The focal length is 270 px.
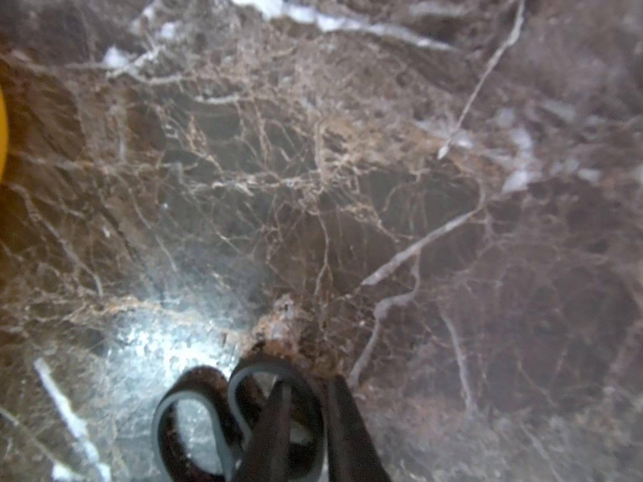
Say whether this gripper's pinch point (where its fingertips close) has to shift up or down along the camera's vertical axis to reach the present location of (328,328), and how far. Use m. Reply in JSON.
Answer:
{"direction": "up", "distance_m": 0.022}

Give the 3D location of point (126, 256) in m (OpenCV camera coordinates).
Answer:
(-0.068, 0.005, 0.089)

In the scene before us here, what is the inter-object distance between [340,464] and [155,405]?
7.0 cm

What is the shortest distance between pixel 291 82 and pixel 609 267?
0.12 metres

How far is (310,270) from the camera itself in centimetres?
9.3

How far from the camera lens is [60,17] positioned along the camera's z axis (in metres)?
0.08

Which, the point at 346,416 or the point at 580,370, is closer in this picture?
the point at 346,416

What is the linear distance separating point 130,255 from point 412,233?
0.319 ft

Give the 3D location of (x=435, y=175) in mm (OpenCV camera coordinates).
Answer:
(37, -20, 92)

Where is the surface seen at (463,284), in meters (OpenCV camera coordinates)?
(0.049, 0.014, 0.097)

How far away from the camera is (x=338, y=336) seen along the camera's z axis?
9.6cm

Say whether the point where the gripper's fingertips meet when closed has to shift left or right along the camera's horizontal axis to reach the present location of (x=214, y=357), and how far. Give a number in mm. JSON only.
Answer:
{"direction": "left", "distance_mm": 33}

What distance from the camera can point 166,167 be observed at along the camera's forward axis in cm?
8.7

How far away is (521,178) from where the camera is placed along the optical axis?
94 millimetres

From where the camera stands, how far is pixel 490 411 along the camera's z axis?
0.10 metres

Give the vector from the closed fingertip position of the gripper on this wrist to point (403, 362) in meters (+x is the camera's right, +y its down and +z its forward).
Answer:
(0.035, -0.011, 0.003)

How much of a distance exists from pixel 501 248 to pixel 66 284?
5.96 inches

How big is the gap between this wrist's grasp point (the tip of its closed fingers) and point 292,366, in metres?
0.01

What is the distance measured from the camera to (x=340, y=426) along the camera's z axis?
76 mm

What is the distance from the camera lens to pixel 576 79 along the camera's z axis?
9.2 centimetres

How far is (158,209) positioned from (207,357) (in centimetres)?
5.1

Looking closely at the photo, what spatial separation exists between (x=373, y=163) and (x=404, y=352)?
6.3cm

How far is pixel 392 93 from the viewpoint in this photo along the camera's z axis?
0.292 ft
